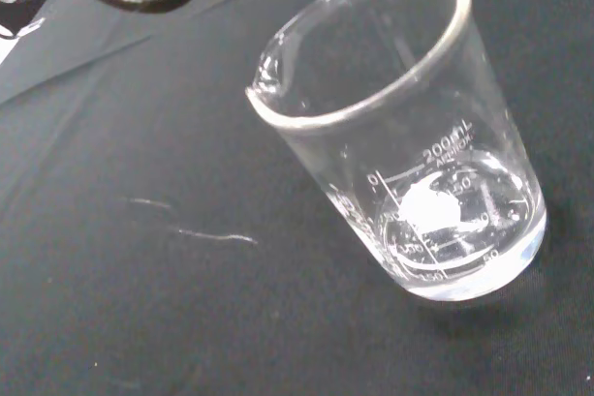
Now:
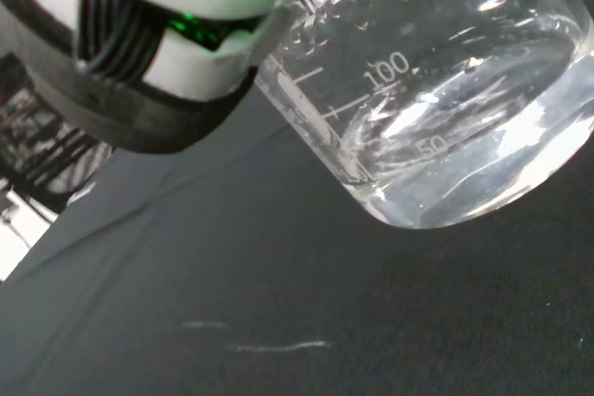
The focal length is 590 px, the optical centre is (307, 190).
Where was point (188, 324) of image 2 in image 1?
[137, 200]
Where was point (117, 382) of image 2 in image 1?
[75, 245]
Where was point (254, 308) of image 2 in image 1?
[195, 195]
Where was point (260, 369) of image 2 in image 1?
[196, 253]
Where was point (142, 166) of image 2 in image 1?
[93, 8]
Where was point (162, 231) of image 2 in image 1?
[113, 94]
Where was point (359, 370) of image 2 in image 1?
[275, 267]
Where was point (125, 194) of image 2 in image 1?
[76, 40]
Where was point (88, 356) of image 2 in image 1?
[48, 215]
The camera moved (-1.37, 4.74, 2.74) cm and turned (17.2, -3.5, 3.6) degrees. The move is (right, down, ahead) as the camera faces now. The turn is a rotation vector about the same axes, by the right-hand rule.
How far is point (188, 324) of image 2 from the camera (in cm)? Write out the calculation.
Same point in image 1: (137, 200)
Lens distortion: small
Without the rotation = (137, 200) rotated by (-17.2, 3.5, -3.6) degrees = (174, 392)
Shift in y = 392 - 324 = 68 px
Pixels from centre = 392 - 190 = 202 px
Depth = (focal length * move down - pixels from centre * move ahead) / shift = (590 * 4.74 - 202 * 2.74) / 68 = (2796.6 - 553.48) / 68 = 2243.12 / 68 = 33.0 cm
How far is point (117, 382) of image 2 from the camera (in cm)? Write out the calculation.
Same point in image 1: (75, 245)
Lens distortion: small
Without the rotation = (75, 245) rotated by (-17.2, 3.5, -3.6) degrees = (109, 446)
Shift in y = 446 - 382 = 64 px
Pixels from centre = 446 - 190 = 256 px
Depth = (focal length * move down - pixels from centre * move ahead) / shift = (590 * 4.74 - 256 * 2.74) / 64 = (2796.6 - 701.44) / 64 = 2095.16 / 64 = 32.7 cm
